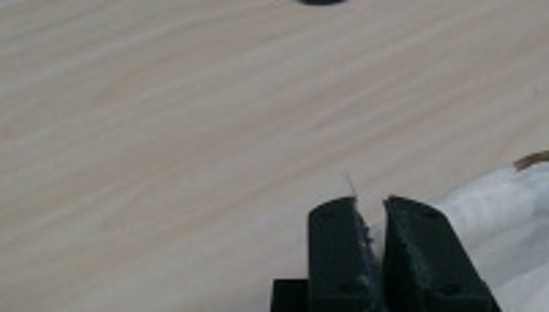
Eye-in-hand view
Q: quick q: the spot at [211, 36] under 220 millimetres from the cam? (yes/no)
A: no
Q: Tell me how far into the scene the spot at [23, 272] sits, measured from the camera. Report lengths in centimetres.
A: Approximately 22.2 centimetres.
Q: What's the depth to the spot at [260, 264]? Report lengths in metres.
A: 0.220 metres, roughly.
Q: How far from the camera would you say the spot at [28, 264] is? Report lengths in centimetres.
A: The spot at [28, 264] sits about 22.4 centimetres away.
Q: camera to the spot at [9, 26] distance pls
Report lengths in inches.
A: About 12.4 inches.
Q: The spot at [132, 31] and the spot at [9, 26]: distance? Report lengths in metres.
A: Approximately 0.062 metres.
